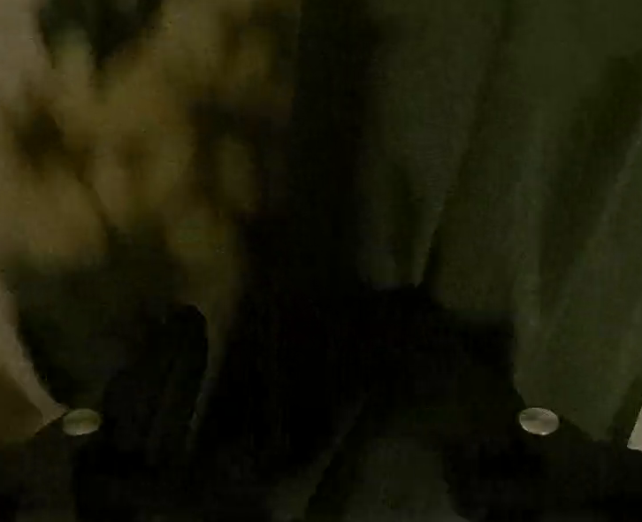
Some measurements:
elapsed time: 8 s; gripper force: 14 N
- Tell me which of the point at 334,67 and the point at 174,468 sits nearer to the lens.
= point at 174,468
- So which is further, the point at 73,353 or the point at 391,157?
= point at 391,157
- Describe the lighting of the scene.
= The scene is very dimly lit, with much of it in deep shadow.
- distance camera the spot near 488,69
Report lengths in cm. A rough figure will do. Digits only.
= 18
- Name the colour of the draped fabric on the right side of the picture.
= The fabric on the right is a dark olive green.
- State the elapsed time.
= The elapsed time is 8 s.
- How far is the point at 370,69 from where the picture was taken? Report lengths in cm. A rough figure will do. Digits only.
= 16
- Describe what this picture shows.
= A very dark, blurry close-up shows draped green fabric on the right, a mottled tan and dark patterned area on the left, and two small, pale, shiny oval spots near the bottom.
